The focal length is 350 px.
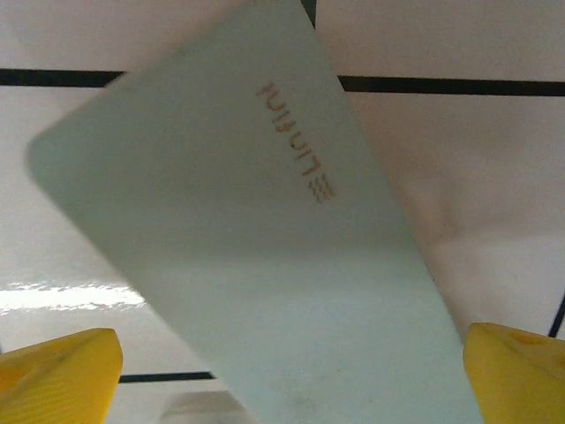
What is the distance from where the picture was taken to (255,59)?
0.08 meters

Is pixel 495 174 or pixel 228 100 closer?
pixel 228 100

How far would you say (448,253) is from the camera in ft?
0.38

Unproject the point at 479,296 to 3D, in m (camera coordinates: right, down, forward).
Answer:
(0.070, 0.029, 0.123)

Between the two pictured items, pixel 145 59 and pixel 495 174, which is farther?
pixel 495 174

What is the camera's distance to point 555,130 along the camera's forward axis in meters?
0.10

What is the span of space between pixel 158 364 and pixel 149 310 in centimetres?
2.3

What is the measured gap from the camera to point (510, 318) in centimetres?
12.8

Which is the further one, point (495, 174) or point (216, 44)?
point (495, 174)

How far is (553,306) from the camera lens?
0.13 metres

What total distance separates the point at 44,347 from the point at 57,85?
62 mm

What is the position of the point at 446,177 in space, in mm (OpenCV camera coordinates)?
(49, -12, 104)

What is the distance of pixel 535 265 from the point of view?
12.0 cm

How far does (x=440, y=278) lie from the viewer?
11.8cm

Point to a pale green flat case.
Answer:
(265, 238)

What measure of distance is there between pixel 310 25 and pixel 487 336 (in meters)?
0.08

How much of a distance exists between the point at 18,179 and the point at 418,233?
11.7cm

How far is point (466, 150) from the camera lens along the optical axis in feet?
0.33
